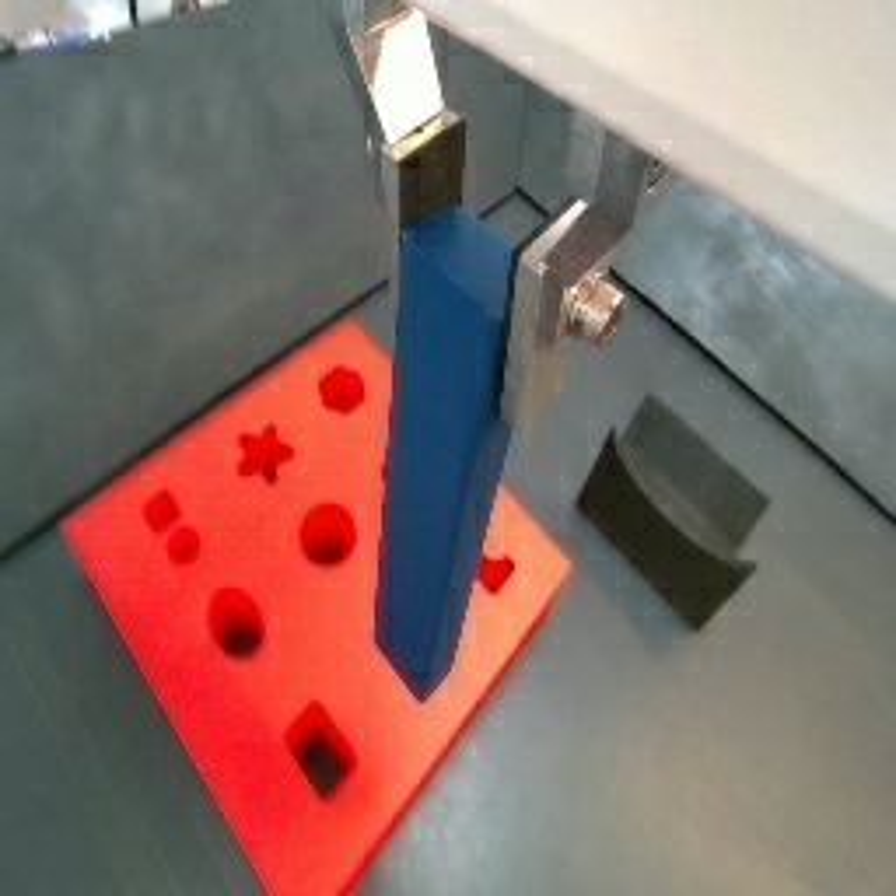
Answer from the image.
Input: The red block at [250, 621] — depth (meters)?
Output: About 0.346 meters.
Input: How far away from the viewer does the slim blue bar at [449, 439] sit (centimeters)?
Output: About 15.1 centimeters.
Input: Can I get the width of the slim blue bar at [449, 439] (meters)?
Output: About 0.035 meters.
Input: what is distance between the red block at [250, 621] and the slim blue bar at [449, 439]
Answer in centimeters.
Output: About 24.4 centimeters.
